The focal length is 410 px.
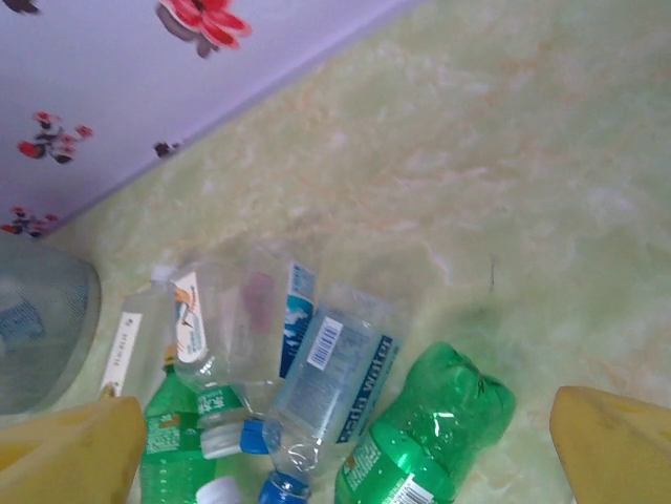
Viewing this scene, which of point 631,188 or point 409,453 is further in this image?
point 631,188

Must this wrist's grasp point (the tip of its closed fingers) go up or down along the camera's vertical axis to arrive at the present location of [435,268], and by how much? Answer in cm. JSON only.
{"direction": "up", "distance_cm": 2.5}

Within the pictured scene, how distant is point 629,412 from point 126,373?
39.0 centimetres

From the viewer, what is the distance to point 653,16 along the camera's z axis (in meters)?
0.291

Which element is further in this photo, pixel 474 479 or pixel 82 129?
pixel 82 129

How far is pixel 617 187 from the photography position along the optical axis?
0.870ft

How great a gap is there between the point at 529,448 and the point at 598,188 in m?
0.173

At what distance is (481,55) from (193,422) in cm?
39.8

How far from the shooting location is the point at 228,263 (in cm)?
43.4

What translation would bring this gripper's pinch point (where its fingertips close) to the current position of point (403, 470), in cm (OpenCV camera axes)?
(3.3, 8.1, 12.5)

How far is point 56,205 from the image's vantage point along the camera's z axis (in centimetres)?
68.5

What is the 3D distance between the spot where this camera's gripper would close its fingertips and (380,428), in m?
0.161

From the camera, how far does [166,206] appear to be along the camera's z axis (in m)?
0.533

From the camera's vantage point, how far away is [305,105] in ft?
1.495

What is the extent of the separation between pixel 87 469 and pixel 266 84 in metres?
0.514

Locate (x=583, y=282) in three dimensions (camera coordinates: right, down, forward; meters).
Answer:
(0.155, 0.019, 0.257)

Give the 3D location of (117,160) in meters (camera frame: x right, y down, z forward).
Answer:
(-0.334, -0.140, 0.614)

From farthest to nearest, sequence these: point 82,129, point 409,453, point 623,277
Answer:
point 82,129, point 623,277, point 409,453

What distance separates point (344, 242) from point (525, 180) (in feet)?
0.506

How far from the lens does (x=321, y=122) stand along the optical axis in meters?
0.434

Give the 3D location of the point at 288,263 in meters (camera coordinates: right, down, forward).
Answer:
(-0.039, 0.008, 0.325)

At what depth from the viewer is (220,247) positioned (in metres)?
0.448

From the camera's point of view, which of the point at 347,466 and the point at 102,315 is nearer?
the point at 347,466

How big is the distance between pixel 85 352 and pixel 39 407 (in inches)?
3.67

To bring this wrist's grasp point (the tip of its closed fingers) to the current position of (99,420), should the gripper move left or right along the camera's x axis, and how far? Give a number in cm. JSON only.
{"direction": "left", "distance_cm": 4.9}

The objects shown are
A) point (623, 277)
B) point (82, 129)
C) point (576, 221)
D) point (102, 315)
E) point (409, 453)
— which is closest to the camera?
point (409, 453)

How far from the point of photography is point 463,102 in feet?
1.146
